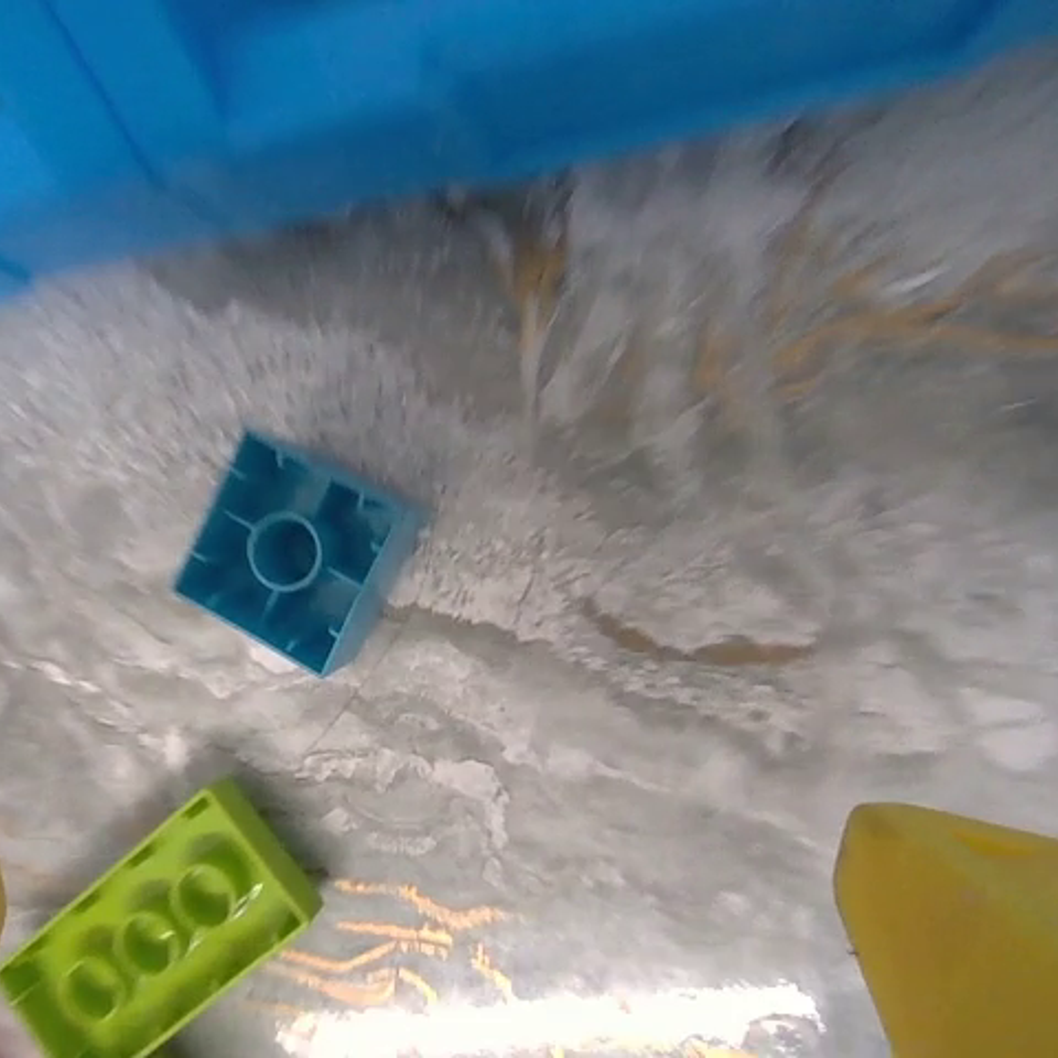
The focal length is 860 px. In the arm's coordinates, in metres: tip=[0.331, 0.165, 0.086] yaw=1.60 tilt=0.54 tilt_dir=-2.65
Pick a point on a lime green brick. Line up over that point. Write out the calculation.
Lime green brick: pixel (208, 898)
Where the gripper would land: (513, 734)
Error right in the picture ≈ -0.059 m
Error up in the picture ≈ -0.031 m
Picture right, in the arm's axes = (cos(yaw), sin(yaw)) = (cos(1.60), sin(1.60)) = (-0.029, 1.000)
Picture up, in the arm's axes = (-sin(yaw), cos(yaw)) = (-1.000, -0.029)
Move = error right × picture right + error up × picture up = -0.059 × (-0.029, 1.000) + (-0.031) × (-1.000, -0.029) = (0.033, -0.058) m
New position = tip + move = (0.331, 0.165) + (0.033, -0.058) = (0.364, 0.107) m
Length of the move = √(0.033² + (-0.058)²) = 0.067 m
Lined up already (within 0.02 m)? 0.067 ≥ 0.02, so no
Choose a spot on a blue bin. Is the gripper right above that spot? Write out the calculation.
Blue bin: pixel (89, 133)
Where the gripper would land: (513, 734)
Error right in the picture ≈ -0.044 m
Error up in the picture ≈ 0.089 m
Picture right, in the arm's axes = (cos(yaw), sin(yaw)) = (cos(1.60), sin(1.60)) = (-0.029, 1.000)
Picture up, in the arm's axes = (-sin(yaw), cos(yaw)) = (-1.000, -0.029)
Move = error right × picture right + error up × picture up = -0.044 × (-0.029, 1.000) + 0.089 × (-1.000, -0.029) = (-0.088, -0.047) m
New position = tip + move = (0.331, 0.165) + (-0.088, -0.047) = (0.243, 0.118) m
Length of the move = √((-0.088)² + (-0.047)²) = 0.100 m
Lined up (within 0.02 m)? 0.100 ≥ 0.02, so no
